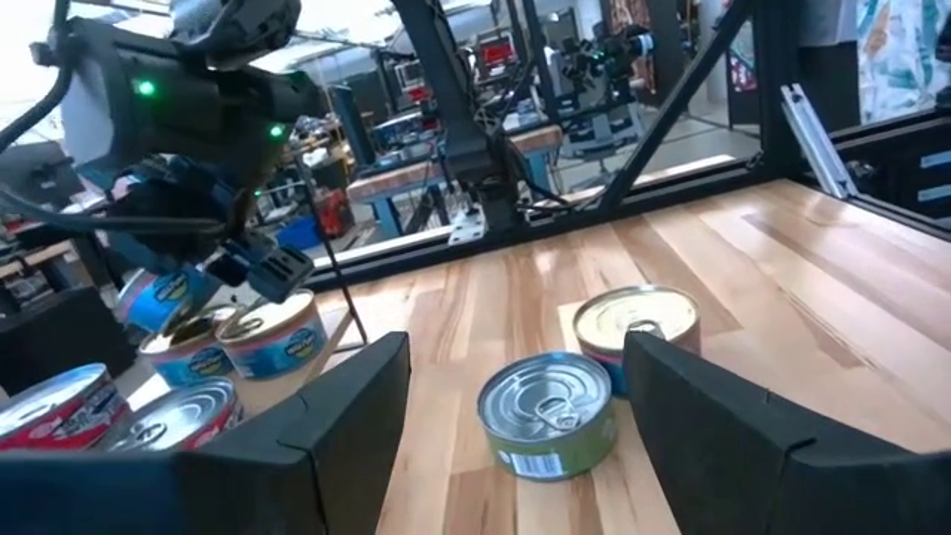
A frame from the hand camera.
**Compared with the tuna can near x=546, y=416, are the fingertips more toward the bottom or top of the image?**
top

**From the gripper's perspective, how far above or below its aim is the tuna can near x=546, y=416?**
12.2 centimeters down

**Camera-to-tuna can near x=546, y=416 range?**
28.5 centimeters

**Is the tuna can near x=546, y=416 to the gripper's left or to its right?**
right

